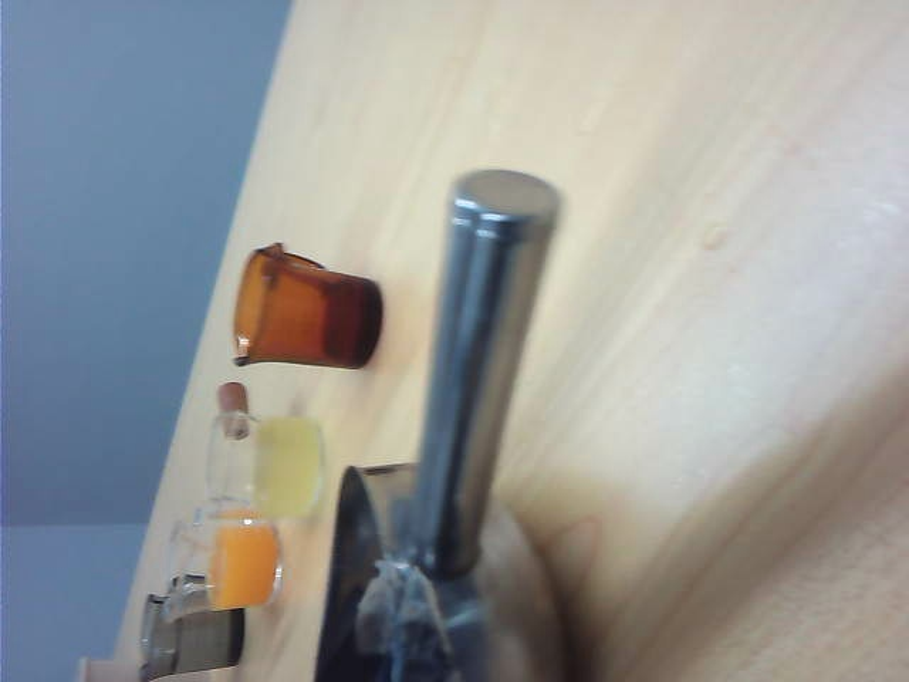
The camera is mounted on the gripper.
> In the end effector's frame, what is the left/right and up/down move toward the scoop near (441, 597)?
Right: 0.1 in; down: 2.1 in
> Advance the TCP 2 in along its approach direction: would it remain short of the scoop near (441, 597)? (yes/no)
No
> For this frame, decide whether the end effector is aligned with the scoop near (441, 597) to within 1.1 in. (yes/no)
No
